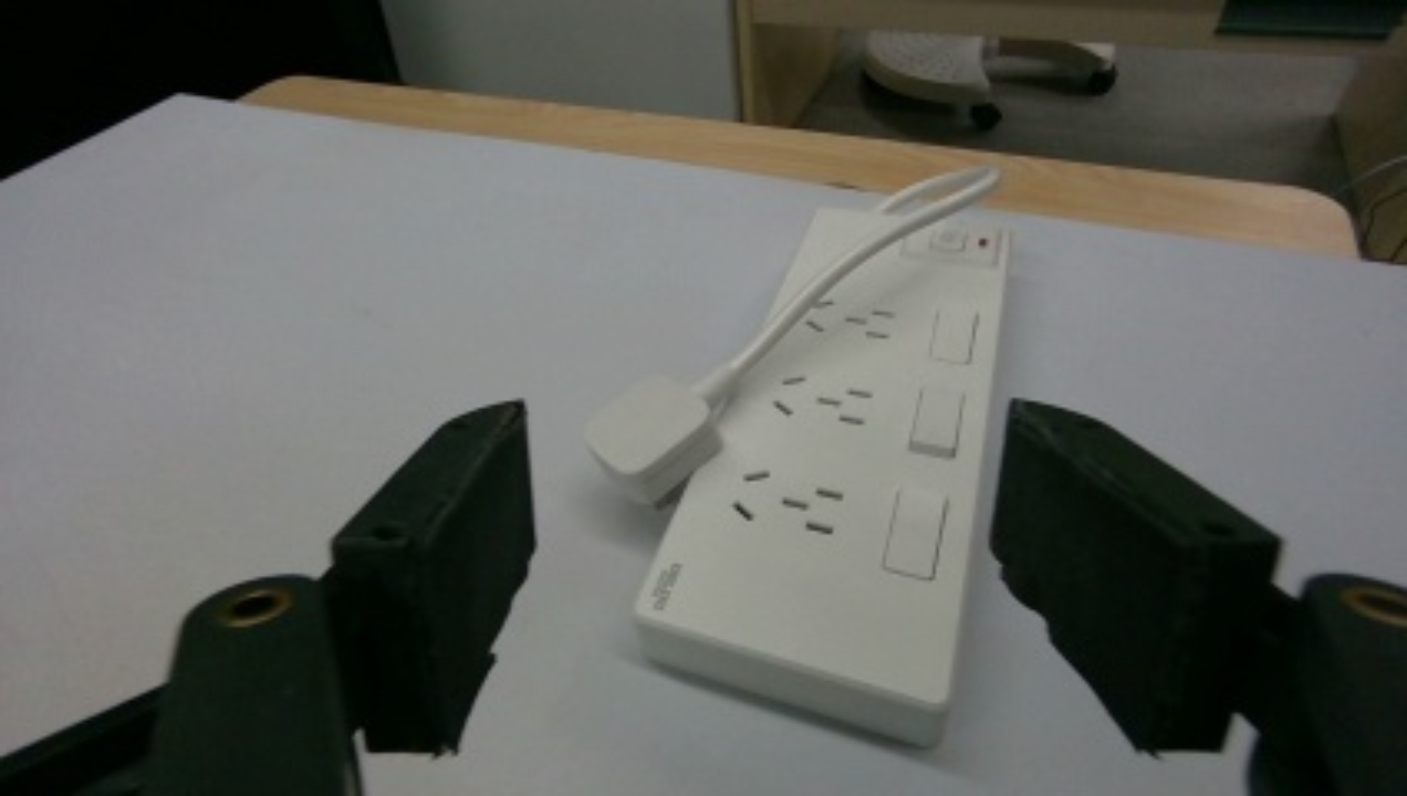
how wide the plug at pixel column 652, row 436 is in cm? 3.7 centimeters
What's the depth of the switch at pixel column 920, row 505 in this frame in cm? 21.3 centimeters
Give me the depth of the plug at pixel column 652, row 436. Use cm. 22.4 centimeters
